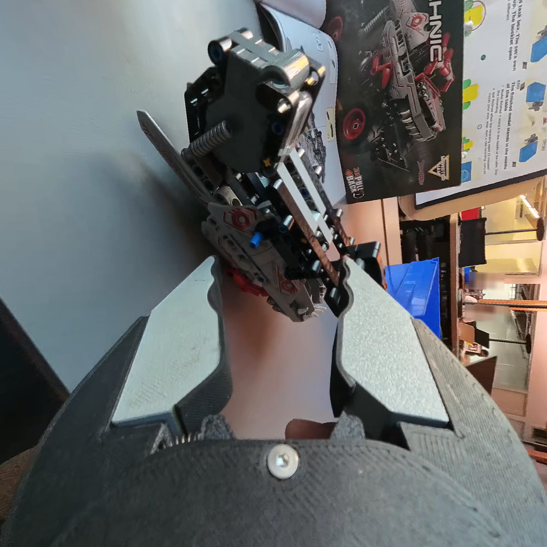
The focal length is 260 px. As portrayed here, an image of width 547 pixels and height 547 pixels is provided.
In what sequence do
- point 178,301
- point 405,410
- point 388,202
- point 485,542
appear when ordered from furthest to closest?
1. point 388,202
2. point 178,301
3. point 405,410
4. point 485,542

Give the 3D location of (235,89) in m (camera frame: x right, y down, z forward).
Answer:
(-0.014, -0.067, 0.098)

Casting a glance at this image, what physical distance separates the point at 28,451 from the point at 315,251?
0.504ft

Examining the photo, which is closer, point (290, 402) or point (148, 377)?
point (148, 377)

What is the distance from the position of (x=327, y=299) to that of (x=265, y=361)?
103mm

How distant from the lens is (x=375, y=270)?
17.2 centimetres

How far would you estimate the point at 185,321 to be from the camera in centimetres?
8.9

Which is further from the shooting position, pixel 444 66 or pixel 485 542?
pixel 444 66

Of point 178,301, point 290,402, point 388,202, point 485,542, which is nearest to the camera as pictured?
point 485,542

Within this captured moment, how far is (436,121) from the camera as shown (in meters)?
0.293

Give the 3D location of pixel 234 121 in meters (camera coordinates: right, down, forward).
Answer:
(-0.015, -0.059, 0.106)

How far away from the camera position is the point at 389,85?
302 mm

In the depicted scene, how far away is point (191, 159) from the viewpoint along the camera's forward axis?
125 mm

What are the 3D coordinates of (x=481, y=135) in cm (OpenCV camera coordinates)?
(32.7, -21.4, 40.6)

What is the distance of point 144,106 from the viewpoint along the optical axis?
0.476 ft

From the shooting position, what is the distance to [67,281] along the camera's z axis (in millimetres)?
116

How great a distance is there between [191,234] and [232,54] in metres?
0.098

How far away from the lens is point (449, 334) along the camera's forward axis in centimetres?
186.7

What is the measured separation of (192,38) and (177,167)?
10.3cm

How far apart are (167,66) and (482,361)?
0.968m

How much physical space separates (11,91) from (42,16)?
1.44 inches

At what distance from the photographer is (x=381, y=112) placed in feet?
1.040

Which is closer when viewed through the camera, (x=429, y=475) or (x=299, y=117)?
(x=429, y=475)
